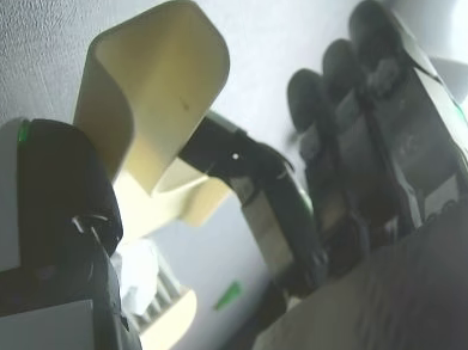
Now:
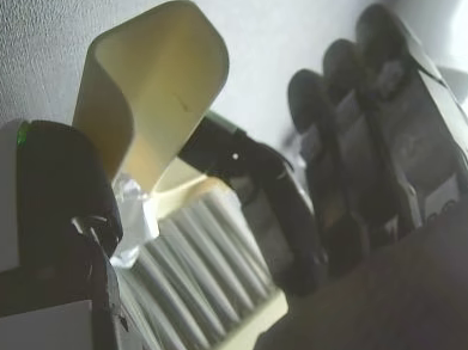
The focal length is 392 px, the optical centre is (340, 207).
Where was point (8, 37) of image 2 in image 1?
[10, 43]
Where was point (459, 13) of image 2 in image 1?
[460, 5]
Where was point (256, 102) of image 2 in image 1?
[258, 99]
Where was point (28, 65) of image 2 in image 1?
[30, 69]
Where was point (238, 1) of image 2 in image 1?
[236, 0]
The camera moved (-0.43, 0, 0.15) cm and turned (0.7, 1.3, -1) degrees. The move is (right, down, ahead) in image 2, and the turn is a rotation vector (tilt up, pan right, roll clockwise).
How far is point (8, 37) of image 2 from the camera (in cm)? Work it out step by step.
Same point in image 1: (10, 43)
Lens distortion: small
Without the rotation = (10, 43) rotated by (-0.7, -1.3, 1) degrees = (-1, 40)
Disparity in x = -1 - 8 = -9 px, too small to triangulate
Depth by eye ~ 12.1 cm
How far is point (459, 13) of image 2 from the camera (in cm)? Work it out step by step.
Same point in image 1: (460, 5)
Lens distortion: small
Without the rotation = (460, 5) rotated by (-0.7, -1.3, 1) degrees = (453, 14)
Disparity in x = 453 - 459 = -6 px, too small to triangulate
Depth by eye ~ 30.5 cm
